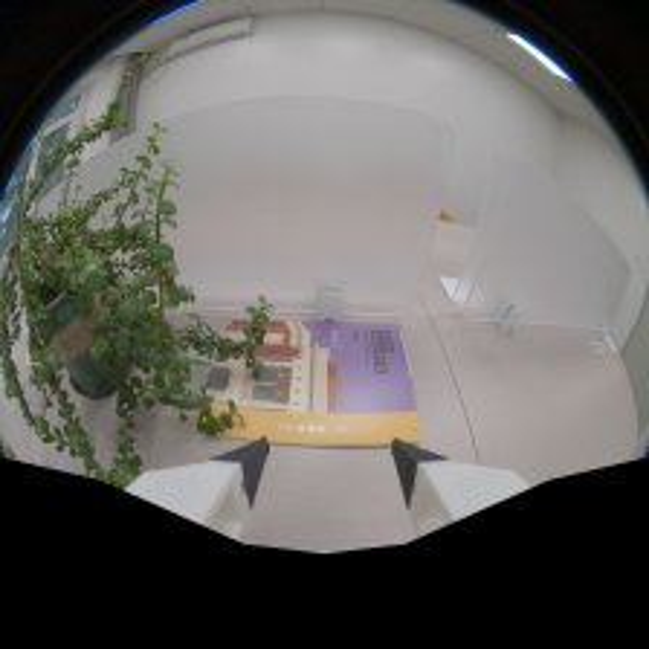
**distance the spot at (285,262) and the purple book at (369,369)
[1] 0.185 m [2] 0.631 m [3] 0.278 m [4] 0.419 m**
1

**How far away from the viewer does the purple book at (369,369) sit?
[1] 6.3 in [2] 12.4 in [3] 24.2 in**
2

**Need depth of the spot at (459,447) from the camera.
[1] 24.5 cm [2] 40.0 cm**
1

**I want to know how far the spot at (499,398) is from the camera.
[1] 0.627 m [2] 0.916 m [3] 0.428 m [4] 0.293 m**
4

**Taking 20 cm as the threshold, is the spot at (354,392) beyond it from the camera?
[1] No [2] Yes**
2

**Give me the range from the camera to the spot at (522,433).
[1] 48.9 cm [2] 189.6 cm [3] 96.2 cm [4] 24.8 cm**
4

